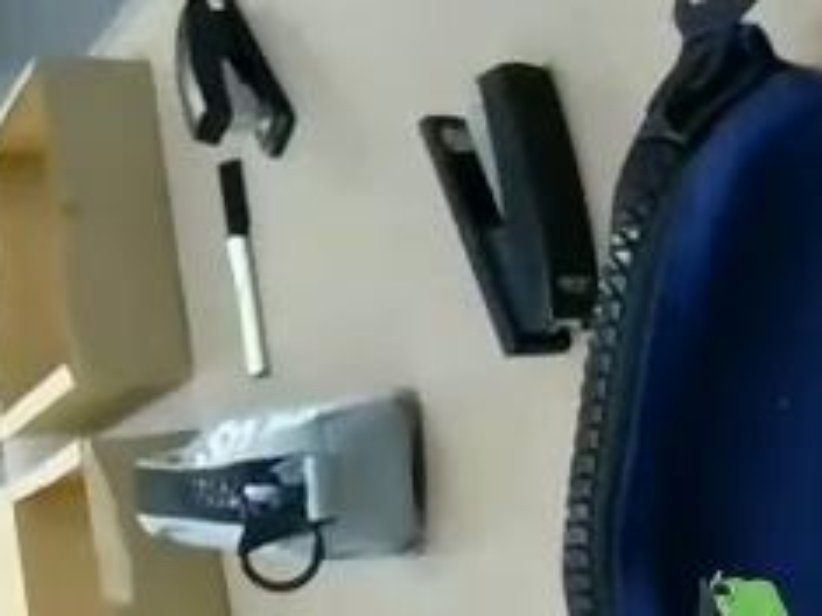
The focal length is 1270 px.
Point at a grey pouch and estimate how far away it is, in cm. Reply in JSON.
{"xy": [288, 488], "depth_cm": 58.9}
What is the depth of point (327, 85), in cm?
69.7
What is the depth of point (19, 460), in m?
1.230
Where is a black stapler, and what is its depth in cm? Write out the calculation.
Position in the image: (529, 246)
Endpoints: (480, 86), (566, 345)
Apparent size = √((566 - 480)² + (345 - 86)²) = 273 px
Actual size ≈ 11.4 cm
Distance from the camera = focal length × actual size / apparent size = 1270 × 11.4 / 273 = 53.0 cm
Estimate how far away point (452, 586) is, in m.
0.603
